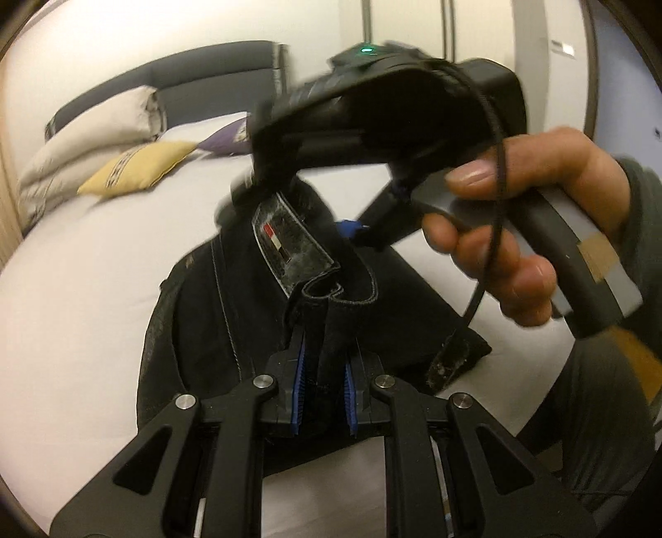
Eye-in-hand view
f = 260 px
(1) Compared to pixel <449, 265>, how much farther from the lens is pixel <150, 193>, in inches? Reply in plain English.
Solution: Something like 13.7 inches.
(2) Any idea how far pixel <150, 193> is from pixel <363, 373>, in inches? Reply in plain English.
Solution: I'd say 37.6 inches.
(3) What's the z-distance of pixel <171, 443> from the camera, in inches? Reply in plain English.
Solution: 1.9 inches, roughly.
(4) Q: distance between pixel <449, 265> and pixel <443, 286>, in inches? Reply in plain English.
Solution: It comes to 2.1 inches.
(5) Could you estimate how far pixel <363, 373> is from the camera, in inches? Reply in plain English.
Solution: Somewhere near 3.5 inches.
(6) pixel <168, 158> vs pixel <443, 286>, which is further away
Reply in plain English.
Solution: Pixel <168, 158>, by depth.
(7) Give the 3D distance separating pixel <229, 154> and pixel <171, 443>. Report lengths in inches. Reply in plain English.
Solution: 45.5 inches
